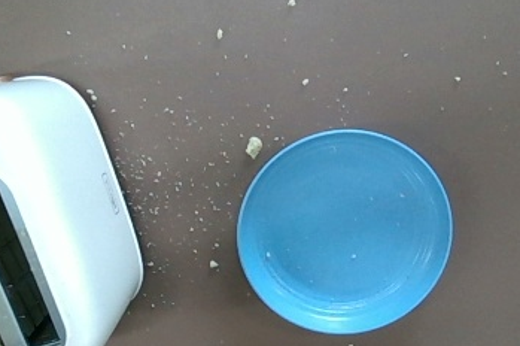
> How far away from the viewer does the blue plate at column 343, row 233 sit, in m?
Roughly 0.550 m.
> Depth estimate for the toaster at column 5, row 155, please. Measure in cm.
Roughly 37.9 cm.
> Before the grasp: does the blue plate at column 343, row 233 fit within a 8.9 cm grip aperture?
No.
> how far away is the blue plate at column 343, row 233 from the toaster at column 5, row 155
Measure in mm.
Roughly 308 mm.
